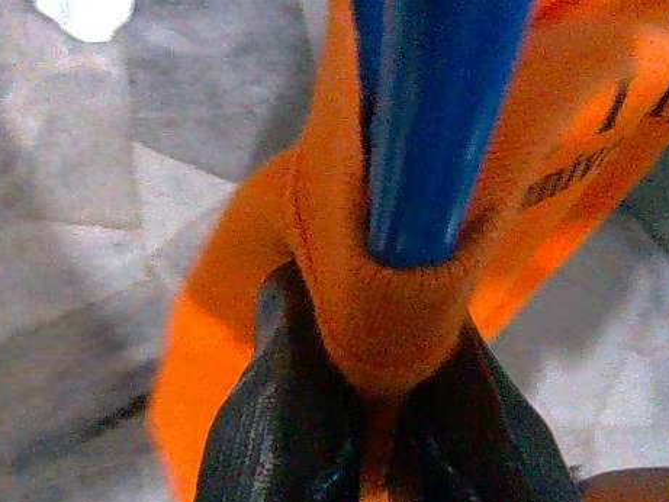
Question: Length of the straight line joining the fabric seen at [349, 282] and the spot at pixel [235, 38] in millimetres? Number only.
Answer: 986

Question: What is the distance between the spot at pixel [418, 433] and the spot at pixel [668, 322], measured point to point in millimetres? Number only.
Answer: 991

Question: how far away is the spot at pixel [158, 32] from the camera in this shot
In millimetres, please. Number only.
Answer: 938

